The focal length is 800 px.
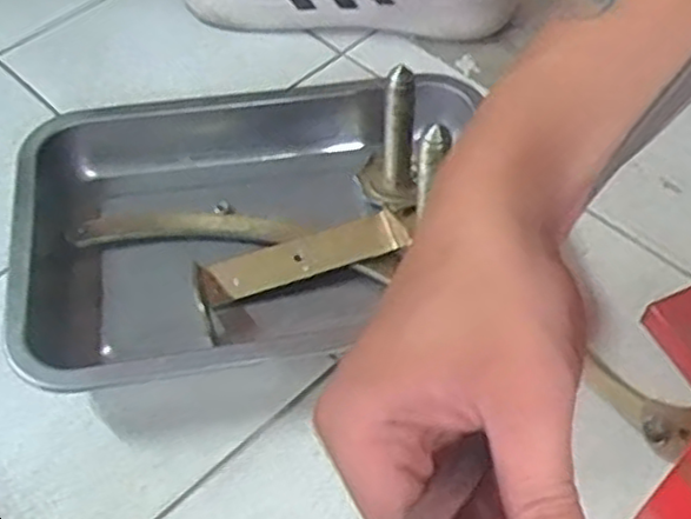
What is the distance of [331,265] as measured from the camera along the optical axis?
1.672 ft

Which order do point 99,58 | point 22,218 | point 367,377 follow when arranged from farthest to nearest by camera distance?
point 99,58, point 22,218, point 367,377

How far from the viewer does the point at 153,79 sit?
645mm

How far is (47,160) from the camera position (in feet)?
1.821

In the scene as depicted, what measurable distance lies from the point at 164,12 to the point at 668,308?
493mm

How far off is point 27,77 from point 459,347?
1.830ft

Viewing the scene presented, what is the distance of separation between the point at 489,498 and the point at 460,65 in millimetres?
469

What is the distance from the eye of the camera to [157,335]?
0.505 metres

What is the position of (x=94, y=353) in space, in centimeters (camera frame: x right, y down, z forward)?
(-15.3, 5.7, 48.8)

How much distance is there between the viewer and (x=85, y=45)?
2.239 feet

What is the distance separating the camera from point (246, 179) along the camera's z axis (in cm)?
57.3

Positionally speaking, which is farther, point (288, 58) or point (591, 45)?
point (288, 58)

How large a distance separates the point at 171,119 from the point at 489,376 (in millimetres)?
391

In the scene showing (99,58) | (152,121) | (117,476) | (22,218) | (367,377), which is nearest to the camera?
(367,377)

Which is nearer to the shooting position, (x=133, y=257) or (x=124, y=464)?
(x=124, y=464)

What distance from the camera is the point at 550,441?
223 millimetres

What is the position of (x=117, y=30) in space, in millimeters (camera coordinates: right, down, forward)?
(-199, -200, 697)

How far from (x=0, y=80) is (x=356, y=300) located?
0.389 m

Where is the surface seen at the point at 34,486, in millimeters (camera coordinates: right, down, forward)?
(-172, 126, 444)

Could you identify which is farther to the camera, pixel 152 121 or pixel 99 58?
pixel 99 58

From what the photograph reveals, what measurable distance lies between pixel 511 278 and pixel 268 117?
14.40 inches

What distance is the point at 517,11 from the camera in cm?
66.1

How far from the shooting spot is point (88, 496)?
441 millimetres
